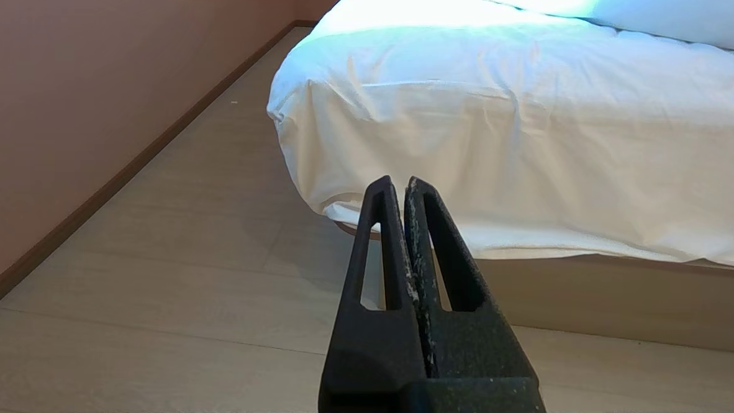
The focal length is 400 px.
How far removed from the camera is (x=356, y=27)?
66.5 centimetres

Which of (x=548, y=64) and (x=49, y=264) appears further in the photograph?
(x=49, y=264)

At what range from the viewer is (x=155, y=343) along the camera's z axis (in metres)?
0.86

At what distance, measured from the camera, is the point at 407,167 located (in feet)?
2.01

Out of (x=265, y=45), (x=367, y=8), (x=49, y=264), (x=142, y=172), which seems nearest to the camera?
(x=367, y=8)

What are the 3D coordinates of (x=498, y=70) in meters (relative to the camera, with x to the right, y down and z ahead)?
(0.183, -0.189, 0.555)

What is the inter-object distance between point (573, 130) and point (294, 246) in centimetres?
75.0

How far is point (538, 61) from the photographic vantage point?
1.854 ft

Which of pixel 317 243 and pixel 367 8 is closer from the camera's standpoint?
pixel 367 8

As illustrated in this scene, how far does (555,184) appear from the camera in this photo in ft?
1.90

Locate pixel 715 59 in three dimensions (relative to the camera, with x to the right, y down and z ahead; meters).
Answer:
(0.499, -0.210, 0.564)

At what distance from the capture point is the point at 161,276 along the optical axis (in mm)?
1002

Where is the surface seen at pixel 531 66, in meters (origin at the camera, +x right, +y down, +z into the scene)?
(0.230, -0.195, 0.556)

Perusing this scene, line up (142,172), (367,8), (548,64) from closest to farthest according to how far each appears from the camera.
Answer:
(548,64) < (367,8) < (142,172)

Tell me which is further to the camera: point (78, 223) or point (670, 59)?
point (78, 223)

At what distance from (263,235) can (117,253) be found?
0.38 metres

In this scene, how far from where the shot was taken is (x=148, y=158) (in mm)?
1398

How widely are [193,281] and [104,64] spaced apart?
711mm

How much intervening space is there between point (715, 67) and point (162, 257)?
117.7 cm

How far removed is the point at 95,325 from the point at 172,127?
0.85 metres

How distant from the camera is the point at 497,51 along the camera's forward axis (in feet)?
1.92

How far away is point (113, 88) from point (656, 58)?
1.36 m

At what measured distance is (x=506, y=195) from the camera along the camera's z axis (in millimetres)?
605
